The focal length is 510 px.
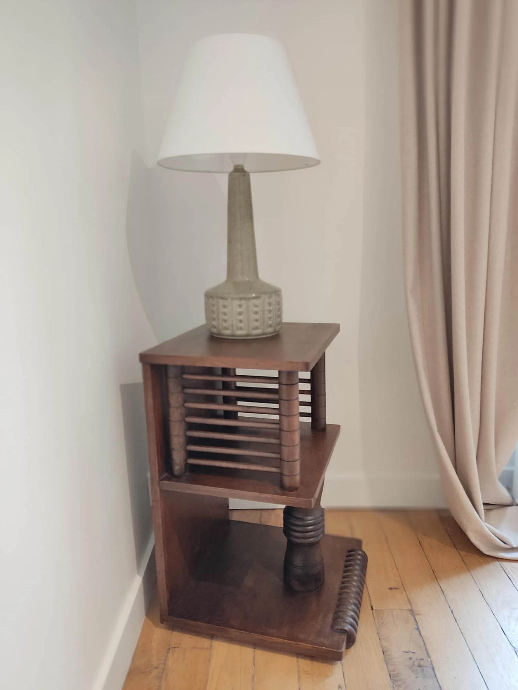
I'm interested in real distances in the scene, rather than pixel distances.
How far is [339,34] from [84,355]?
128 centimetres

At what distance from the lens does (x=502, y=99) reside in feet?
4.70

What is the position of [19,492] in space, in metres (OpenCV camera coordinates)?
(-0.36, 0.22, 0.76)

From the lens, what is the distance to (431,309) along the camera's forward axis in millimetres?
1611

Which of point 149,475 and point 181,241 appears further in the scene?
point 181,241

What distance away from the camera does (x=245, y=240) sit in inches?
49.3

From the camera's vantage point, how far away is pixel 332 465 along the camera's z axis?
1892mm

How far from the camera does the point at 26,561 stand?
77 centimetres

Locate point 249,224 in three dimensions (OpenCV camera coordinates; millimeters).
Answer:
(-22, -299, 1257)

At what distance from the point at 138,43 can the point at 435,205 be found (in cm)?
105

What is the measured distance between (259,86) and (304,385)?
1.01 meters

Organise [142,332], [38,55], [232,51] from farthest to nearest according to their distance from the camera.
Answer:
[142,332], [232,51], [38,55]

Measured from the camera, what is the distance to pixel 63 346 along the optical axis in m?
0.94

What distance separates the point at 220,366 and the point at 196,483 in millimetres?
321

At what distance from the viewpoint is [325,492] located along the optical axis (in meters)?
1.89

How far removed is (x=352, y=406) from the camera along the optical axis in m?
1.83

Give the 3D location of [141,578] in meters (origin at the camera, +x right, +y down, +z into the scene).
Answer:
(-0.32, 0.63, 1.37)

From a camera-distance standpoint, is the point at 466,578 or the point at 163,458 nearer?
the point at 163,458

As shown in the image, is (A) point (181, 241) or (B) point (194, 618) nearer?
(B) point (194, 618)

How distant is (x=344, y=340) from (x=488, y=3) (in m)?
1.05

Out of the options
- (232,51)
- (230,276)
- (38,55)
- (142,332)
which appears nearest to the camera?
(38,55)

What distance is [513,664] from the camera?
1196 mm
